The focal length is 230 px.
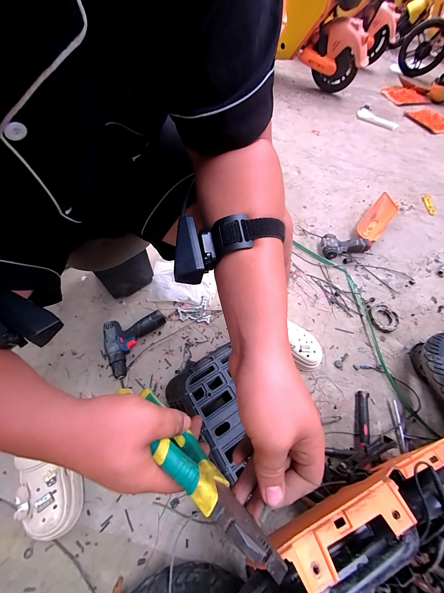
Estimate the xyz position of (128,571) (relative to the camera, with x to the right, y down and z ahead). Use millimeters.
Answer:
(-200, 589, 491)

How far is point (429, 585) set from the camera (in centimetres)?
44.5

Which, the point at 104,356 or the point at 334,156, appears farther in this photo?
the point at 334,156

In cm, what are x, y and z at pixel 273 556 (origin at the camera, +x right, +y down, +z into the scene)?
(3.8, 19.3, 17.0)

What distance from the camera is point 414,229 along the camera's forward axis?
1.15m

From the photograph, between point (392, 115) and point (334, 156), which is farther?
point (392, 115)

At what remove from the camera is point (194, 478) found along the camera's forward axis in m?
0.19

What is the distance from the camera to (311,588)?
0.873ft

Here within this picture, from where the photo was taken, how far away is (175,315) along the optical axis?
81.6cm

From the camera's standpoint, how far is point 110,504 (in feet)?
1.80

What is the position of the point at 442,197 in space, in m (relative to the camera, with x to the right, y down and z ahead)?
(1.258, -0.564, 1.307)

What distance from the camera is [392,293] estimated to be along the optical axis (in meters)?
0.93

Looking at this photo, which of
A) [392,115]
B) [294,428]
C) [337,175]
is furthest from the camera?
[392,115]

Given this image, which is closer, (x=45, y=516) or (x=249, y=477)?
(x=249, y=477)

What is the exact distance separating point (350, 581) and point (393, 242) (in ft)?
3.96

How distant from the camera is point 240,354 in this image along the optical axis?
0.664 feet

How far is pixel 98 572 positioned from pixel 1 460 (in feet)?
1.19

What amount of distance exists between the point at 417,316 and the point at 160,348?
0.97 metres

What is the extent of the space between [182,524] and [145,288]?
684 mm

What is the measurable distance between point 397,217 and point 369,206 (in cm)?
15.3

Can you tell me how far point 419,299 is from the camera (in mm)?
923

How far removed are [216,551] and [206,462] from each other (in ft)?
1.71

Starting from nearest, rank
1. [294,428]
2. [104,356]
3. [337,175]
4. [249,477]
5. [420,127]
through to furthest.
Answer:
[294,428]
[249,477]
[104,356]
[337,175]
[420,127]
